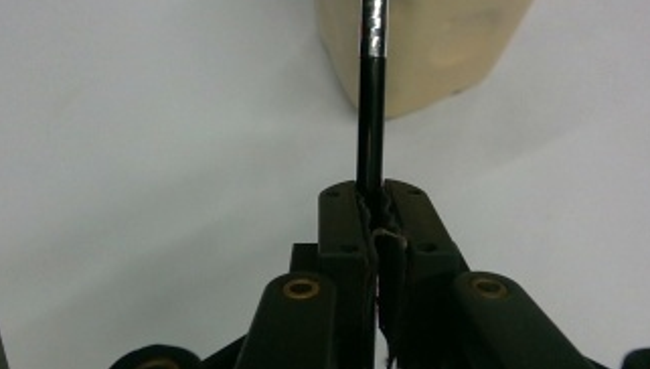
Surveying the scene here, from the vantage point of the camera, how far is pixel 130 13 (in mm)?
275

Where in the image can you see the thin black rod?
(371,94)

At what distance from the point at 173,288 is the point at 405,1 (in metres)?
0.17

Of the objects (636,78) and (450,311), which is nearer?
(450,311)

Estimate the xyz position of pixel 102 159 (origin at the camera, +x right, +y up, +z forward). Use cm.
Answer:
(-12.4, 1.4, 24.5)

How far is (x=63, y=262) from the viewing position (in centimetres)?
22.8

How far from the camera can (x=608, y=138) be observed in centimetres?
24.0

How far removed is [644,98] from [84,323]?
32.5cm

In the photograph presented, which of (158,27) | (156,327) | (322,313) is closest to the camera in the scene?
(322,313)

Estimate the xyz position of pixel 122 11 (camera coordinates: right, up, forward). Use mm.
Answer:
(-125, 107, 276)

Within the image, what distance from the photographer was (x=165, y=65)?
0.26 m

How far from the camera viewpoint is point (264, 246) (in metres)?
0.23

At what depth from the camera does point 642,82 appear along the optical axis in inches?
9.85

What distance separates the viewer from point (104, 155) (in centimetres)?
24.6

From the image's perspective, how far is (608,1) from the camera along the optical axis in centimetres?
26.8

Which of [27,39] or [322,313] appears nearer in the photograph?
[322,313]

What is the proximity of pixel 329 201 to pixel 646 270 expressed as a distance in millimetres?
205

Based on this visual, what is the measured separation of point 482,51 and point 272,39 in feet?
0.40
